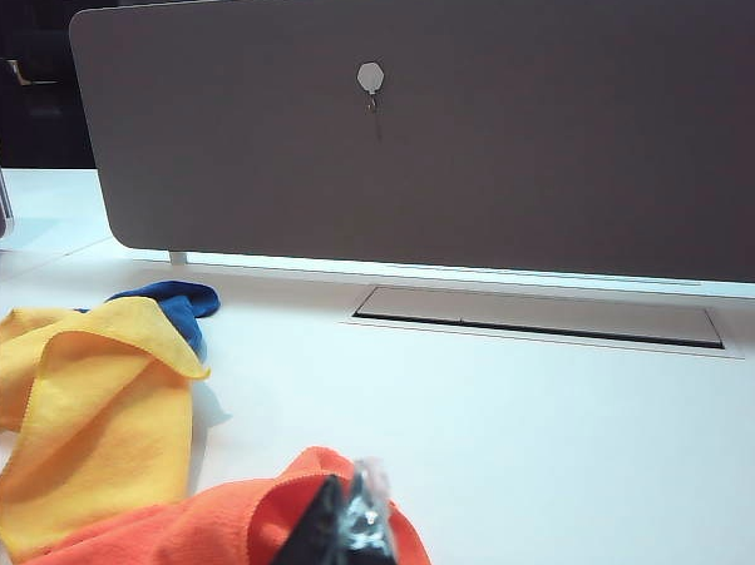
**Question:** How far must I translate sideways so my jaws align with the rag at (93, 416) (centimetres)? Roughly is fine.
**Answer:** 19 cm left or so.

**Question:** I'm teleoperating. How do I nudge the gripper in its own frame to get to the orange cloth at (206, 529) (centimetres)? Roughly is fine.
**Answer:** It's 8 cm left, 16 cm down and 9 cm forward.

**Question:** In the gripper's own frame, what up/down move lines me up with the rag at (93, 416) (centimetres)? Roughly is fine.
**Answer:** The up/down move of the end effector in its own frame that lines it up with the rag at (93, 416) is 19 cm down.

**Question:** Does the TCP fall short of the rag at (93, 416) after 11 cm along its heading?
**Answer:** yes

